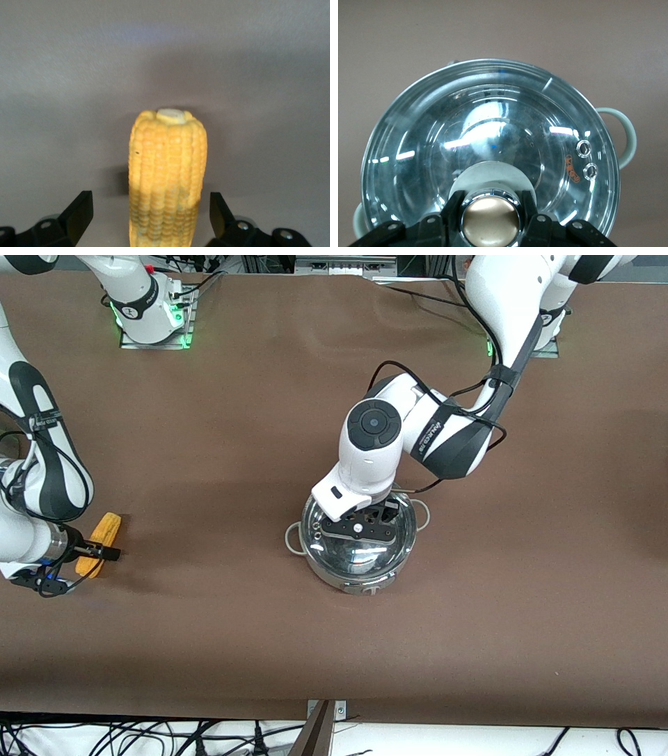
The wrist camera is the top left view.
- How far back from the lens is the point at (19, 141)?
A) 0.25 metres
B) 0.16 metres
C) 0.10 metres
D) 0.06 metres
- B
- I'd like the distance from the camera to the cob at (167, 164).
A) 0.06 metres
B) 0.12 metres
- B
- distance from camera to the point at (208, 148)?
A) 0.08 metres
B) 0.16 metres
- B
